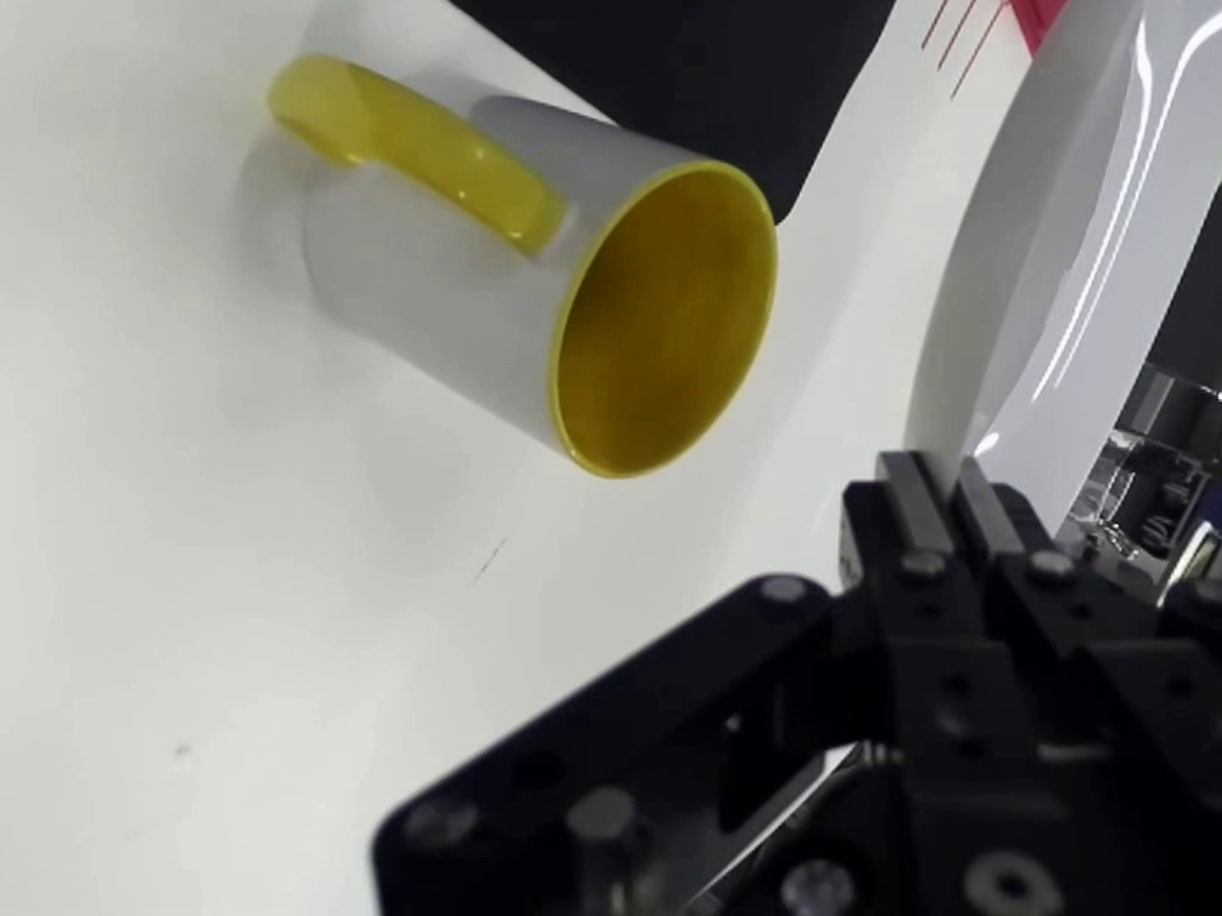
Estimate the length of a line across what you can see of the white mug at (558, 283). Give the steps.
True size ≈ 12.2 cm
Edges: (307, 198), (756, 351)
Apparent size = sqrt((756 - 307)^2 + (351 - 198)^2) = 474 px
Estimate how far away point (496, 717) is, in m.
0.42
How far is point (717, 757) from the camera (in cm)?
10.5
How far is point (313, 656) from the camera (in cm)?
33.1
